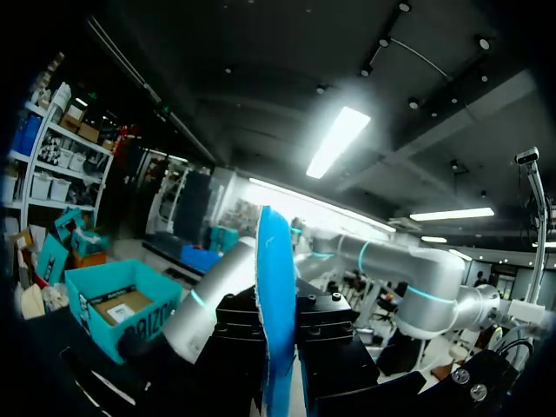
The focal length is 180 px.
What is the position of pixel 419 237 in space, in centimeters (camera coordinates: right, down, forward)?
(544.0, 91.1, 605.1)

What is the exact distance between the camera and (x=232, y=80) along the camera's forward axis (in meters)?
2.474

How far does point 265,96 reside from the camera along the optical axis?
2649 mm

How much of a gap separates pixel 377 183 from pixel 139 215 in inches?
247.33

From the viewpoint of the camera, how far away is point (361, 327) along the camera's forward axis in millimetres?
1670

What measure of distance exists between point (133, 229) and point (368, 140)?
554.9 cm

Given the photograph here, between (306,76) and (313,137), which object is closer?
(306,76)

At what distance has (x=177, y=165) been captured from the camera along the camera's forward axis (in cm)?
409.8

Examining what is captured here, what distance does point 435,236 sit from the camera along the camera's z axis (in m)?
5.232

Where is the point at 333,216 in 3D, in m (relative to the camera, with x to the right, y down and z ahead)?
(1.592, 0.048, 6.106)

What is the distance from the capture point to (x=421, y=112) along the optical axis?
1.686 m

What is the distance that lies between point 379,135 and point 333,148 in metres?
1.182

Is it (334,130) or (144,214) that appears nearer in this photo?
(334,130)

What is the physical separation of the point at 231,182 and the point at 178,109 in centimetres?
339.9

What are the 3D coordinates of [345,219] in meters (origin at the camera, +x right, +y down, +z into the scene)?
(2.030, 0.138, 6.095)

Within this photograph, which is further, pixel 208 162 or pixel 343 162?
pixel 208 162

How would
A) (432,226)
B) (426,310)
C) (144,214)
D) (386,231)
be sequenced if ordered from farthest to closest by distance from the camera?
(386,231)
(432,226)
(144,214)
(426,310)

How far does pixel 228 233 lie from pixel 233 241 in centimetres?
12.3

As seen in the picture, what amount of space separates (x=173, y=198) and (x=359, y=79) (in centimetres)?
459.2

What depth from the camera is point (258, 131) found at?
13.861 feet

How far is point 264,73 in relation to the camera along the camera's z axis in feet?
7.148

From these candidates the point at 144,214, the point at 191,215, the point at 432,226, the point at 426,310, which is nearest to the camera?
the point at 426,310

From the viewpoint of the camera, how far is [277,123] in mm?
3612
